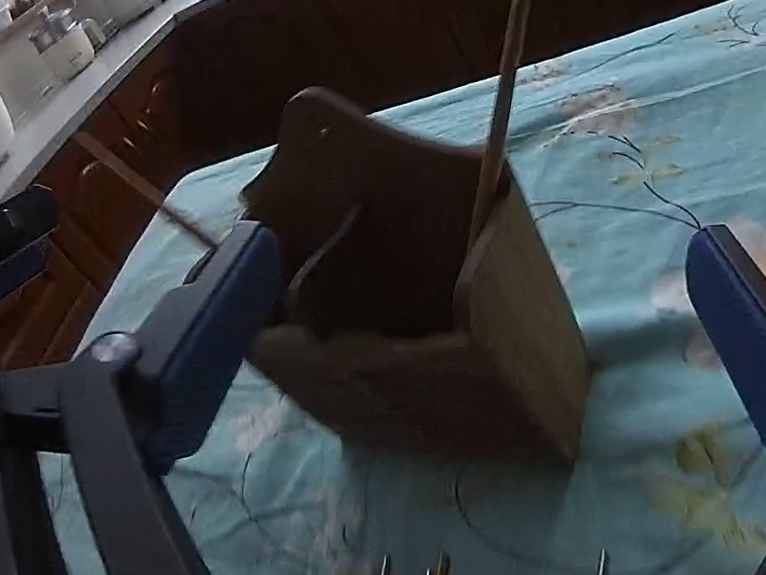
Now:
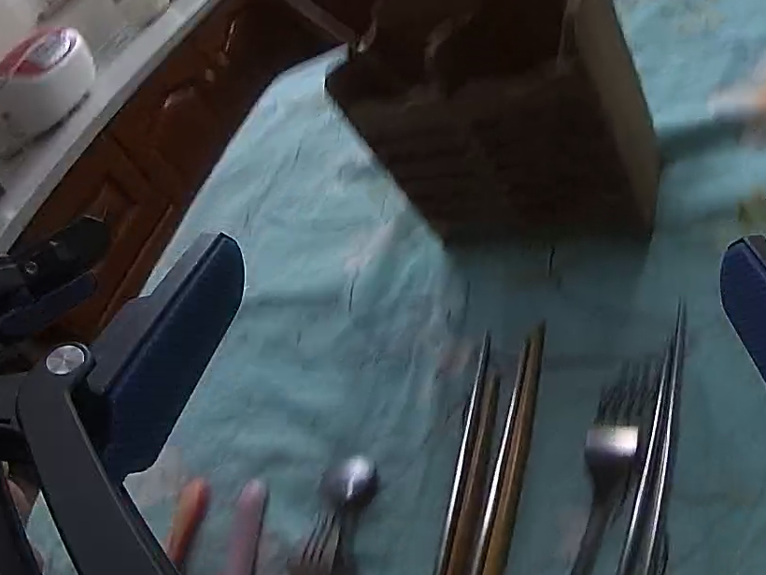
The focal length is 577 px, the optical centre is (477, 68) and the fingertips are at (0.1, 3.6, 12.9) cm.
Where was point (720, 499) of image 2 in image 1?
out of view
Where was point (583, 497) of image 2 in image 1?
out of view
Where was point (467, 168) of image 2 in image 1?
[355, 395]
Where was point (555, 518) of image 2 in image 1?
out of view
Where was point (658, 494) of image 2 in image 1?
out of view
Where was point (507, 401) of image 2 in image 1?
out of view
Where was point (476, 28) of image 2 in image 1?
[358, 248]
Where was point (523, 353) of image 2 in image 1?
out of view
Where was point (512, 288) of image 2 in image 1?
[415, 510]
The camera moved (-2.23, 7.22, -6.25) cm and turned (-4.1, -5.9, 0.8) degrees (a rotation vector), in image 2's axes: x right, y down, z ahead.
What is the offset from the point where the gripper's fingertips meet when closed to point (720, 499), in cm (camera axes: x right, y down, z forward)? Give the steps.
Same point in image 1: out of view, so can't triangulate
Depth by eye ≈ 15.2 cm
Right of the camera ≈ 8.9 cm
Down from the camera ≈ 15.7 cm
From the fingertips = (right, down, depth) - fingertips = (8.9, 15.7, 15.2) - (0.1, 3.6, 12.9) = (8.8, 12.1, 2.3) cm
Would closing now pinch that exact spot? no
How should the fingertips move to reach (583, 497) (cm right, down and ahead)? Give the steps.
Same point in image 1: out of view, so can't triangulate
Depth by eye ≈ 17.7 cm
Right of the camera ≈ 4.1 cm
Down from the camera ≈ 16.8 cm
From the fingertips = (right, down, depth) - fingertips = (4.1, 16.8, 17.7) - (0.1, 3.6, 12.9) = (4.0, 13.2, 4.8) cm
Would closing now pinch that exact spot? no
